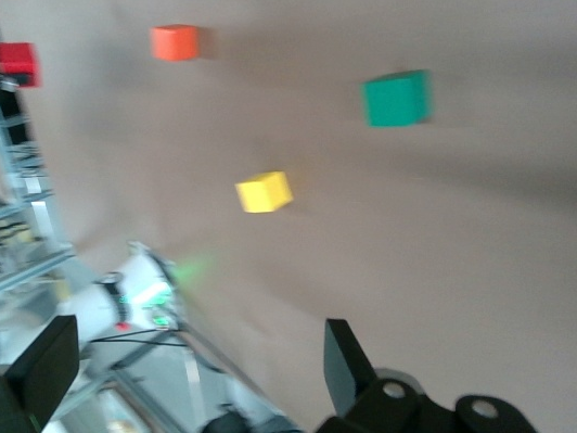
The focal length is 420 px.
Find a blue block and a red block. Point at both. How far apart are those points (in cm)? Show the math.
Blue block: pixel (397, 101), depth ≈ 42.6 cm
Red block: pixel (176, 41), depth ≈ 67.1 cm
Gap across the image ≈ 29.3 cm
Depth gap = 67.1 − 42.6 = 24.5 cm
Straight-line distance = √(gap across the image² + depth gap²) = √(29.3² + 24.5²) = 38.2 cm
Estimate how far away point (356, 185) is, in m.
0.559
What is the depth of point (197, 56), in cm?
70.3
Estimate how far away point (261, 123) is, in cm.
64.6
